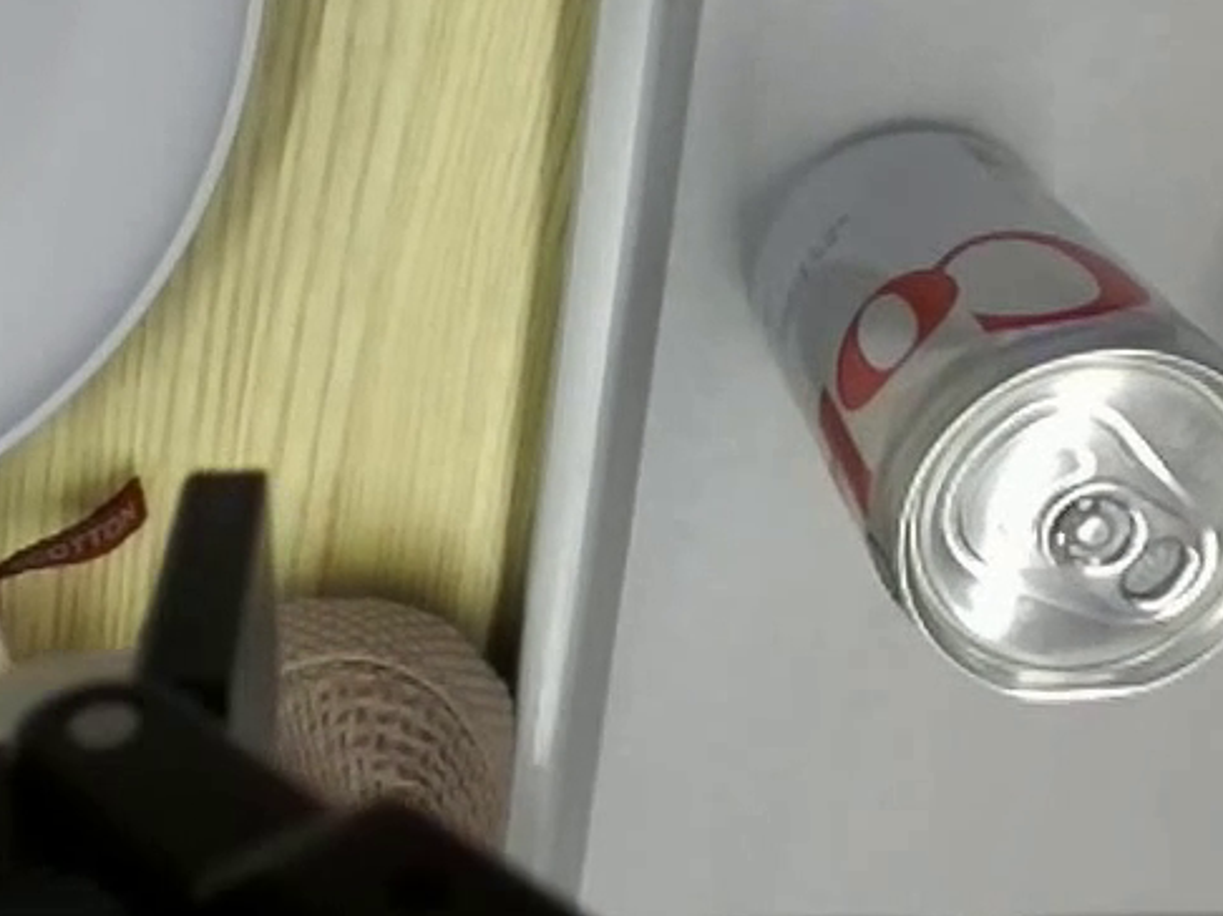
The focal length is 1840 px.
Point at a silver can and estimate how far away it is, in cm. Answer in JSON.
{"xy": [1048, 439], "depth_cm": 24.3}
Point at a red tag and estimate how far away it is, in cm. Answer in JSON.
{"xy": [119, 514], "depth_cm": 36.0}
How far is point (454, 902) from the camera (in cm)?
8.9
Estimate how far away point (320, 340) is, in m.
0.35
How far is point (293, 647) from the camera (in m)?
0.35
